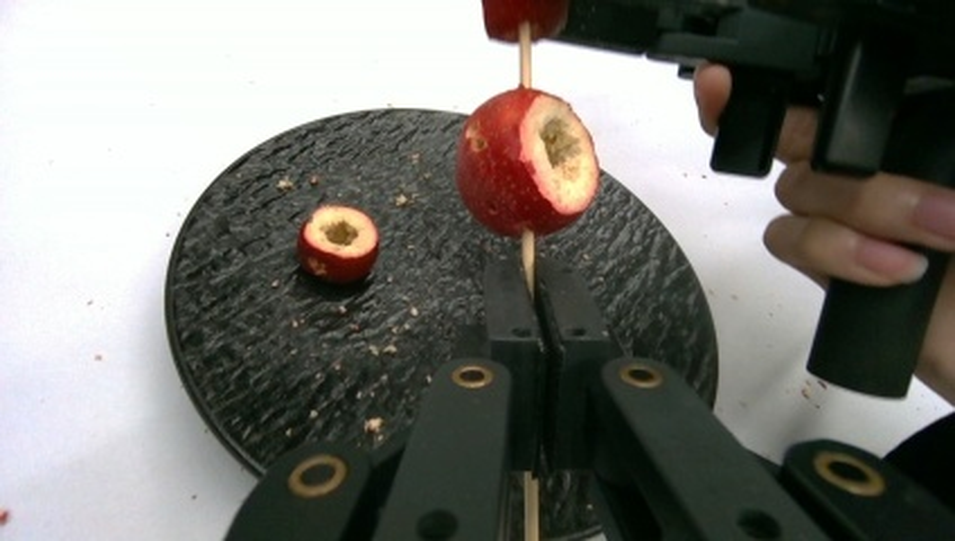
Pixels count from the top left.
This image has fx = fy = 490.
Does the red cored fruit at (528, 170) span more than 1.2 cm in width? yep
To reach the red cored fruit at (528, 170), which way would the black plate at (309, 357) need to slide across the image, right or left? right
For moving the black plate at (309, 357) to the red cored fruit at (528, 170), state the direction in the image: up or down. up
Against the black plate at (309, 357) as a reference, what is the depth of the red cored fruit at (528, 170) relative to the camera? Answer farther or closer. closer
